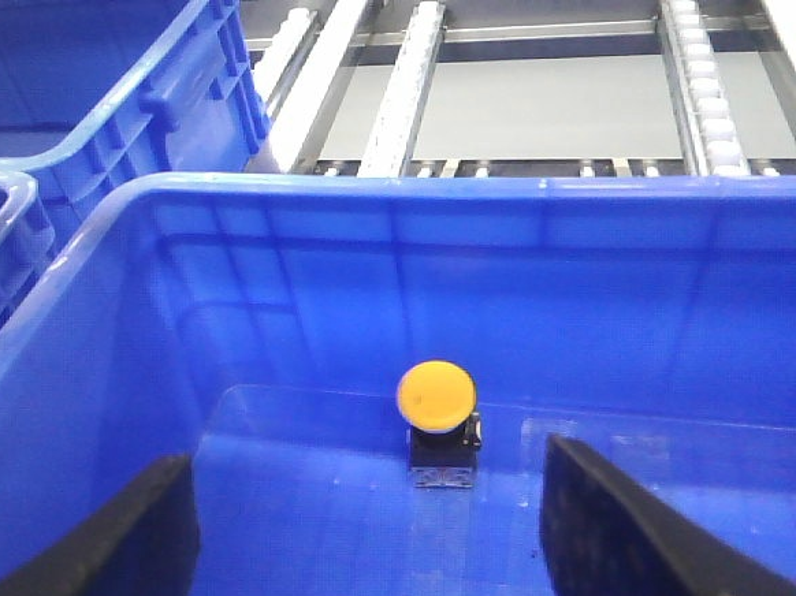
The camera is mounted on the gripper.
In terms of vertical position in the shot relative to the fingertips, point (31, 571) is further down.
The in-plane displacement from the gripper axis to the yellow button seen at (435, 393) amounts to 0.035 m right and 0.081 m down.
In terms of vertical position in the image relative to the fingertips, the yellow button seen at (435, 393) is further up.
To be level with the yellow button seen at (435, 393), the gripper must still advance 0.196 m.
